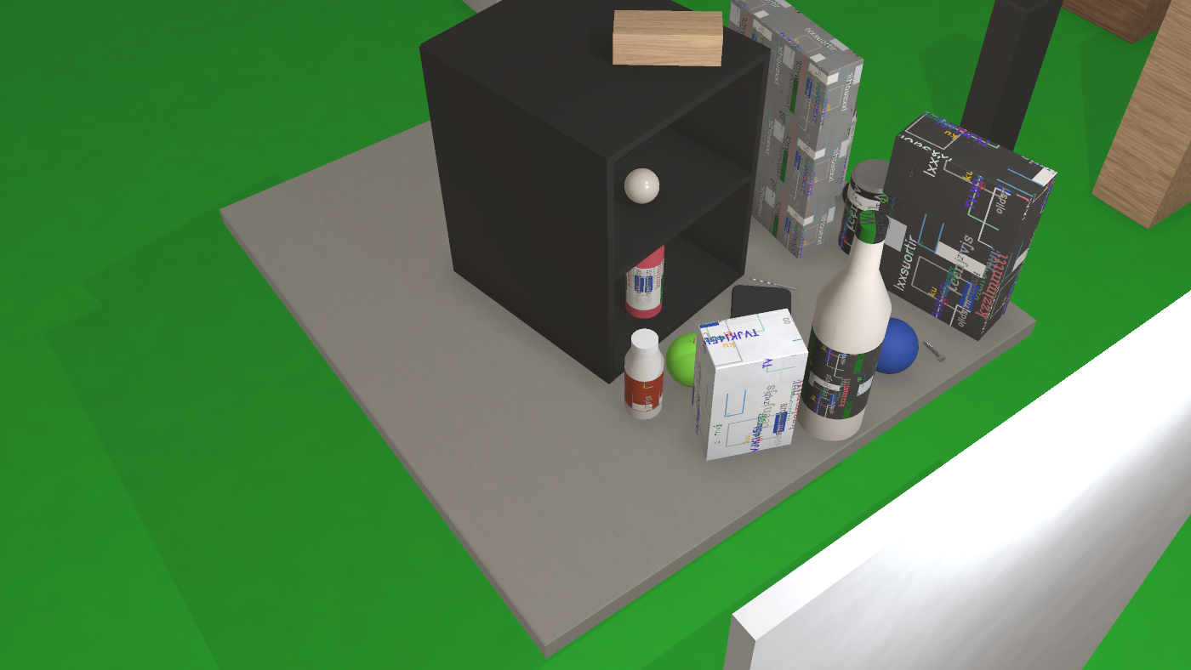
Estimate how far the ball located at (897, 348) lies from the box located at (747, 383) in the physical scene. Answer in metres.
0.23 m

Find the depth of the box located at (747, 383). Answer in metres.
1.15 m

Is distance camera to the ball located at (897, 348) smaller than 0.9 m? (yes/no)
No

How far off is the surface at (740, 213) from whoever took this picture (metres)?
1.36 m

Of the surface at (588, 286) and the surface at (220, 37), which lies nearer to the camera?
The surface at (588, 286)

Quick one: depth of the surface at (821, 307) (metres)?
1.13 m

